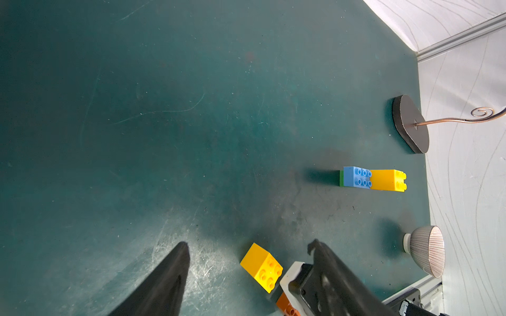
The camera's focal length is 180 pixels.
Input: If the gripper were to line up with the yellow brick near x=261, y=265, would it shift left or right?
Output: right
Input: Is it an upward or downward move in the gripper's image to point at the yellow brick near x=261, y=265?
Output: down
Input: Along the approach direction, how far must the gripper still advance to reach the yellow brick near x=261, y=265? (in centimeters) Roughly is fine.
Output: 7 cm
